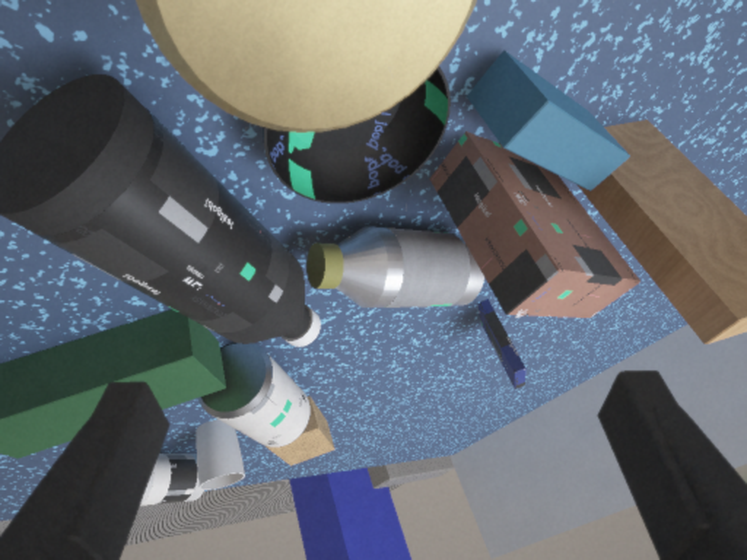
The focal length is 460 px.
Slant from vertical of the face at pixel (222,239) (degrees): 40
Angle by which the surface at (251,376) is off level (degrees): 90
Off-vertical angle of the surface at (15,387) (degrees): 0
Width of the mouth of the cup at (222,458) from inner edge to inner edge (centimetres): 4
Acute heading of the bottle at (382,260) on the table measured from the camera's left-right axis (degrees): 26
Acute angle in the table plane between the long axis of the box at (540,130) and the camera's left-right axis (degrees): 36
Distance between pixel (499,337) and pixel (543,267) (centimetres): 25
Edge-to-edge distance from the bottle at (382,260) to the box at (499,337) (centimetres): 12
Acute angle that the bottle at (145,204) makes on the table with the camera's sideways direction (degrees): 70
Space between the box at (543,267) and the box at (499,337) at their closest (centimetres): 16
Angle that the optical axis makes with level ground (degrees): 32
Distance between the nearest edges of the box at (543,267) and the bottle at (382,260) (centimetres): 3
